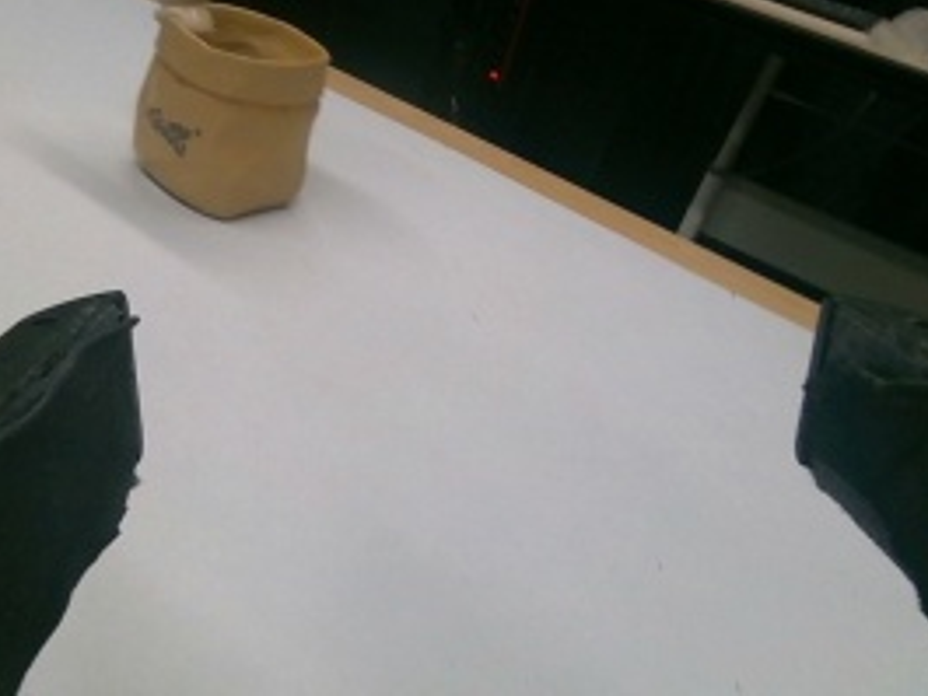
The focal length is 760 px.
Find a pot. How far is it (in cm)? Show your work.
Position in the image: (225, 110)
Endpoints: (143, 78), (322, 88)
Span in the image = √((322 - 143)² + (88 - 78)²) = 179 px
Real span ≈ 8.1 cm
Depth = focal length × real span / span in the image = 760 × 8.1 / 179 = 34.4 cm
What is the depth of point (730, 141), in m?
1.583
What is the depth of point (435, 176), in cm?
46.2
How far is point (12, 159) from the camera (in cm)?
34.6
